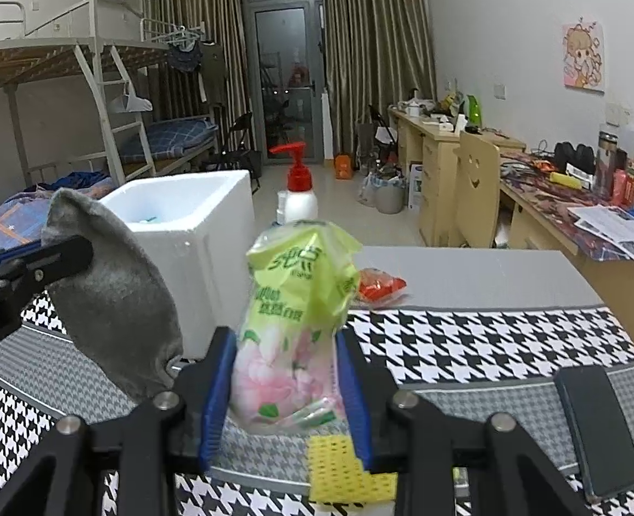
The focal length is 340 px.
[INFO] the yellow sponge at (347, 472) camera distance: 21.0 cm
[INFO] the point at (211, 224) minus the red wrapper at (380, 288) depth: -12.7 cm
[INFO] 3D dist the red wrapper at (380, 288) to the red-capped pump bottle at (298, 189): 15.5 cm
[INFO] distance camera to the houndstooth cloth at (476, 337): 35.3 cm
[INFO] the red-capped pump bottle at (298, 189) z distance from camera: 35.5 cm
